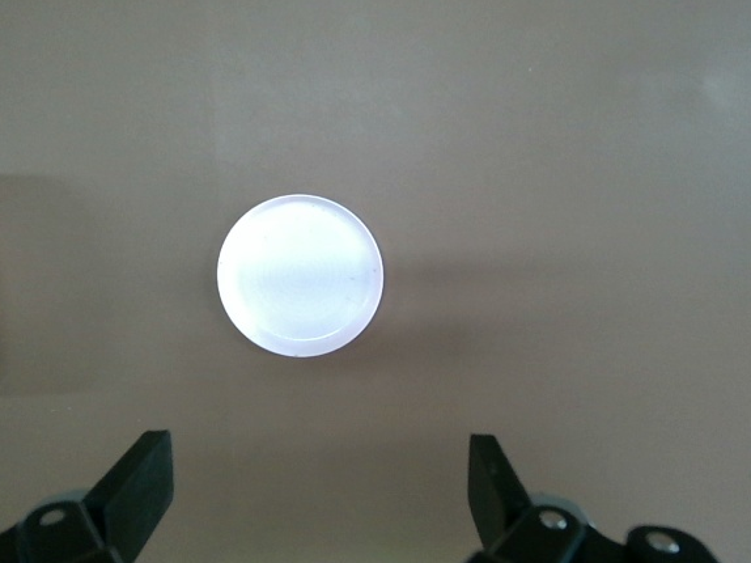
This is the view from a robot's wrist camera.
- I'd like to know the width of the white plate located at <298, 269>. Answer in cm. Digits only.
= 18.5
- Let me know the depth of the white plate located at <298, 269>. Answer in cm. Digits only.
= 58.0
